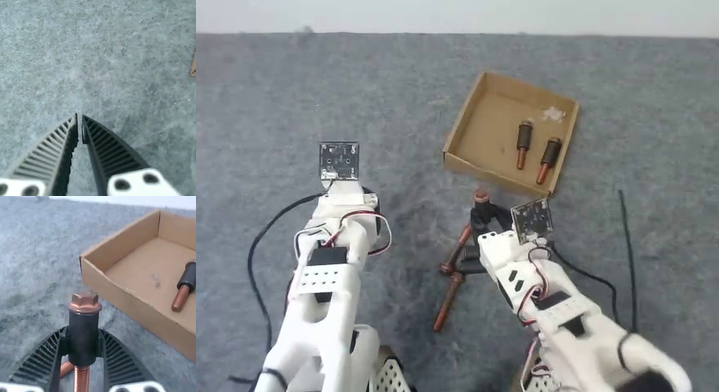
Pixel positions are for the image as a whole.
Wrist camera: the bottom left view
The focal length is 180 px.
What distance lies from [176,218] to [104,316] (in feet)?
0.558

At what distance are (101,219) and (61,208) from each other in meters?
0.114

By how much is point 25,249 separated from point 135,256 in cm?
17.6

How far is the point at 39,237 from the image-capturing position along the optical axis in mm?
321

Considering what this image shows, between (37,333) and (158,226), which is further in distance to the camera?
(158,226)

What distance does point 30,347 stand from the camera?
17.4cm

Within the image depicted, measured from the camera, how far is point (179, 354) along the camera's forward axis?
0.160 metres

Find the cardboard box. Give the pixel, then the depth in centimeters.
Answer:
(134,304), 16.3 centimeters

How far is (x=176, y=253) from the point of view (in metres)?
0.253

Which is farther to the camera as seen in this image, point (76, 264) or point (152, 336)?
point (76, 264)

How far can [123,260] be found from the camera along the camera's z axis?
25.0 cm

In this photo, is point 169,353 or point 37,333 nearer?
point 169,353

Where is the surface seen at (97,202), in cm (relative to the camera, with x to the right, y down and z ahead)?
(-0.1, -20.3, 41.2)

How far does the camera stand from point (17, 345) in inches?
6.93

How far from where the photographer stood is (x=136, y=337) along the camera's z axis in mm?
173

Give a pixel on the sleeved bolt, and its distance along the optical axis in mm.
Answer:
(83, 318), 99 mm

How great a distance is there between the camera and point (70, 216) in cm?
37.1

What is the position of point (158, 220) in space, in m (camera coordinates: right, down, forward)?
(0.087, -0.106, 0.268)

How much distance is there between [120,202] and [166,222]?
171 mm
